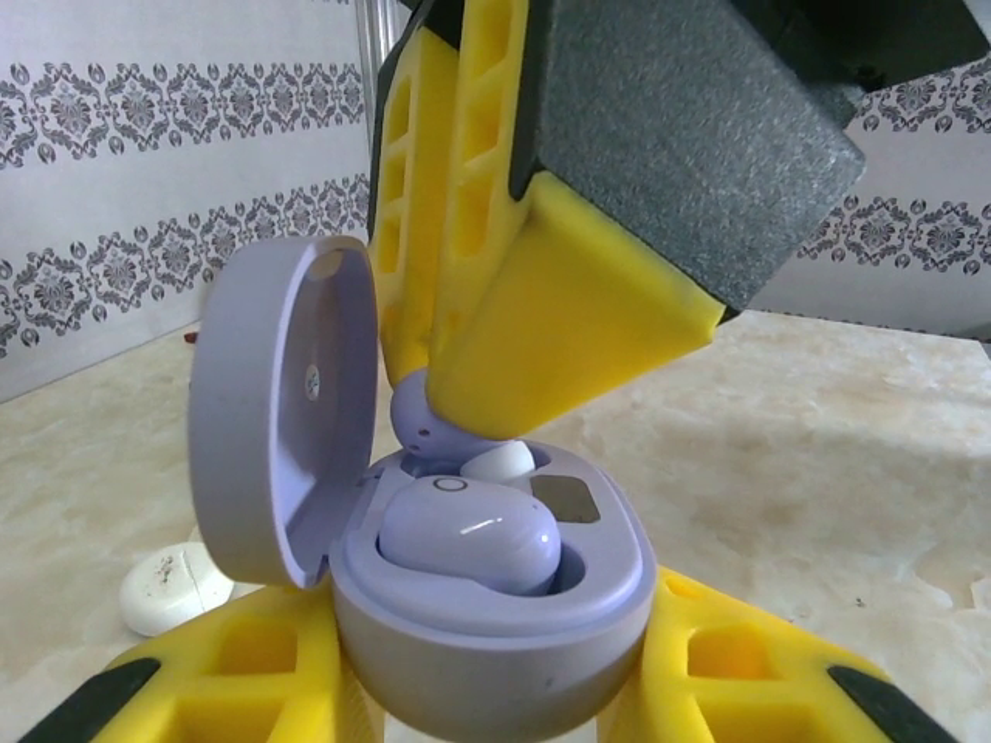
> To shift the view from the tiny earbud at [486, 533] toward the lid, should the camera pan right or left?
Left
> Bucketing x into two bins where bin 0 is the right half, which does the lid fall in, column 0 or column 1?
Column 1
